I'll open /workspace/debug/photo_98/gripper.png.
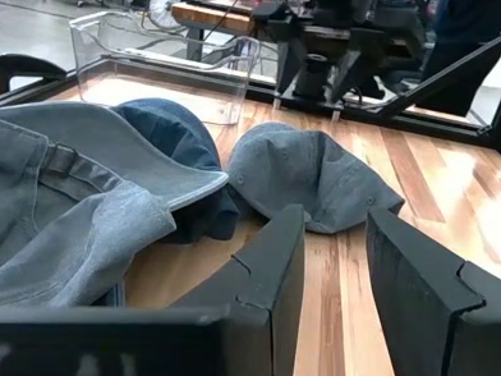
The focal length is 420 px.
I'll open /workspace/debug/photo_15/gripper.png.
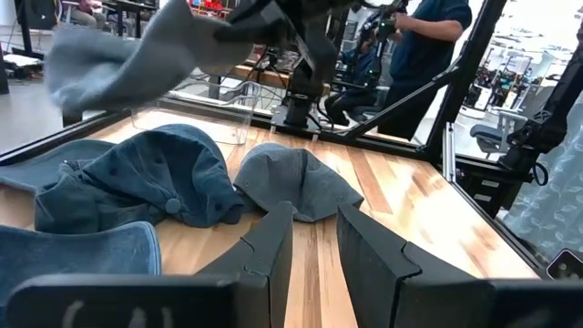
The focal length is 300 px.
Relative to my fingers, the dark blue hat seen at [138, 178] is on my left.
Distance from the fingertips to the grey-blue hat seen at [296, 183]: 32 cm.
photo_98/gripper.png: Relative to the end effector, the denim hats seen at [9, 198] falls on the left.
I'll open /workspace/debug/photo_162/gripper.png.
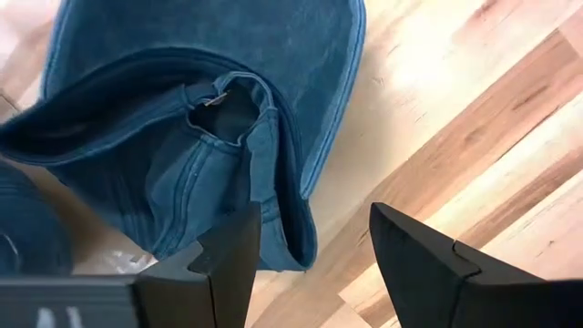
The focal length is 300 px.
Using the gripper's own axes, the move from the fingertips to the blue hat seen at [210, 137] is 6 cm to the left, 1 cm up and 8 cm forward.
